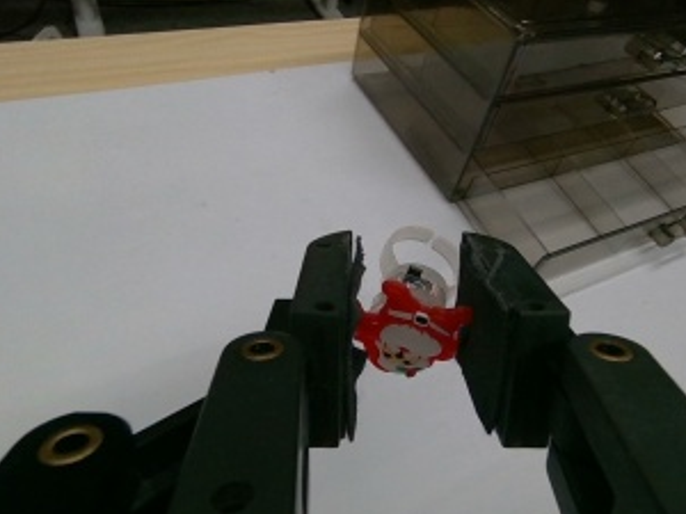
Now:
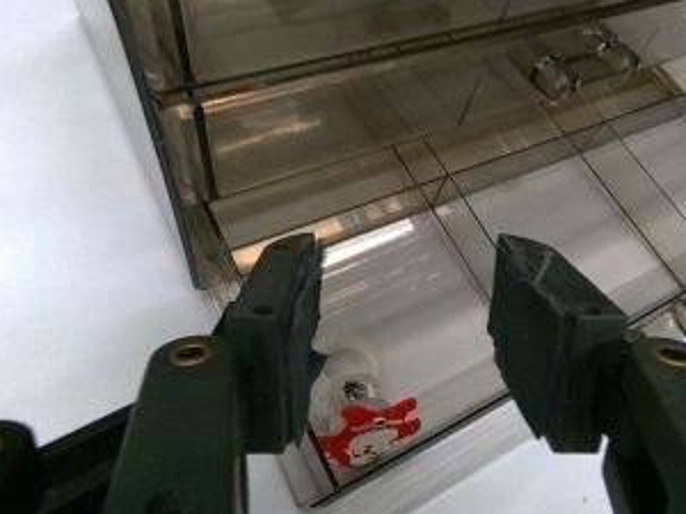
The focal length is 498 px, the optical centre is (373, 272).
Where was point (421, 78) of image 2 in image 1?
[566, 103]
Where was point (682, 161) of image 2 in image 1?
[680, 165]
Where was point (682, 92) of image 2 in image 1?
[674, 127]
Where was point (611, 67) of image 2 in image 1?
[642, 106]
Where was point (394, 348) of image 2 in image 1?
[542, 233]
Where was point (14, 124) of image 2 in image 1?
[338, 127]
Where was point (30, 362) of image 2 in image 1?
[380, 224]
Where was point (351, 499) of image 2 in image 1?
hidden
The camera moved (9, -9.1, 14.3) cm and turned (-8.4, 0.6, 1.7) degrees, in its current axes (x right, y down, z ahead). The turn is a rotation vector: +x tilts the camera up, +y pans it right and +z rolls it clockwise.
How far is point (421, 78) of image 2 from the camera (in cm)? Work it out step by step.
Same point in image 1: (566, 103)
Lens distortion: small
Corrected for the turn = (566, 103) rotated by (8.4, -0.6, -1.7) degrees = (566, 11)
Disparity in x = 566 - 421 = 145 px
Pixels from centre = 566 - 373 = 193 px
Depth = (focal length * move right - pixels from centre * move ahead) / disparity = (498 * 9 - 193 * 14.3) / 145 = (4482 - 2759.9) / 145 = 1722.1 / 145 = 11.9 cm
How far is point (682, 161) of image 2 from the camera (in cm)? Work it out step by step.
Same point in image 1: (680, 165)
Lens distortion: small
Corrected for the turn = (680, 165) rotated by (8.4, -0.6, -1.7) degrees = (682, 77)
Disparity in y = 77 - 161 = -84 px
Pixels from centre = 77 - 272 = -195 px
Depth = (focal length * move down - pixels from centre * move ahead) / disparity = (498 * (-9.1) - (-195) * 14.3) / (-84) = (-4531.8 - (-2788.5)) / (-84) = -1743.3 / (-84) = 20.8 cm
